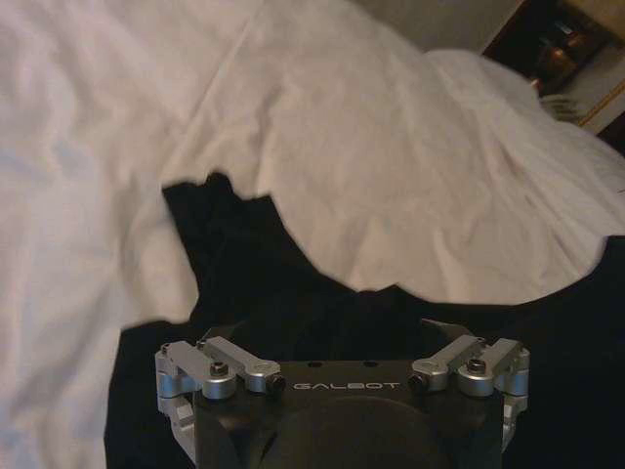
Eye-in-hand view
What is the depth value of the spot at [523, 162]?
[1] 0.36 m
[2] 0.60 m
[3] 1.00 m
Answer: [3] 1.00 m
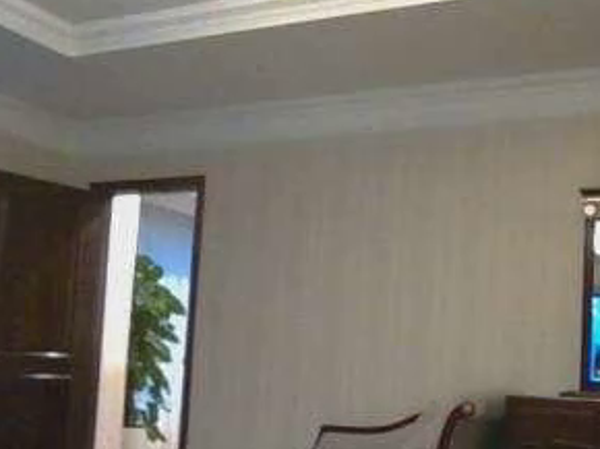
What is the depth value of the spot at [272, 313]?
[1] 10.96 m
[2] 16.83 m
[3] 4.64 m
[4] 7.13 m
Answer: [3] 4.64 m
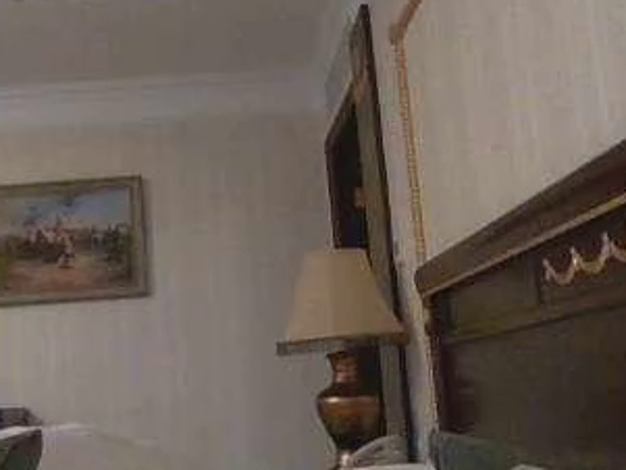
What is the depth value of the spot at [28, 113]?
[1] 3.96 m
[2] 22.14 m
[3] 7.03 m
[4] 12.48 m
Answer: [1] 3.96 m
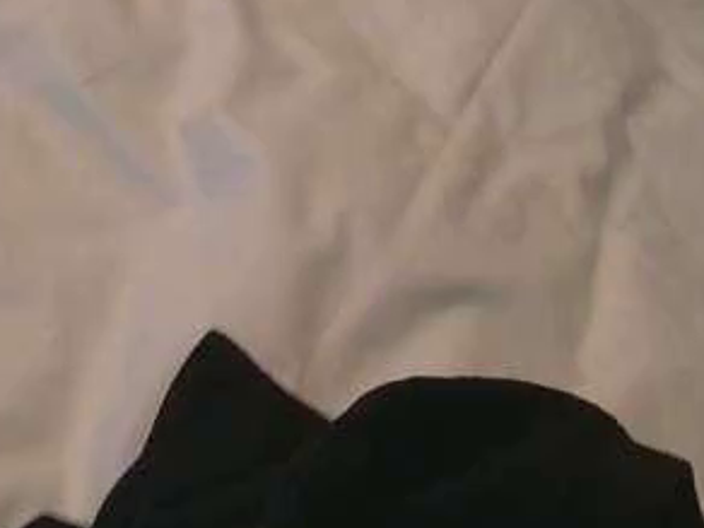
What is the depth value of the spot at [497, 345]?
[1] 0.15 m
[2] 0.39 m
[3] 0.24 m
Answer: [2] 0.39 m
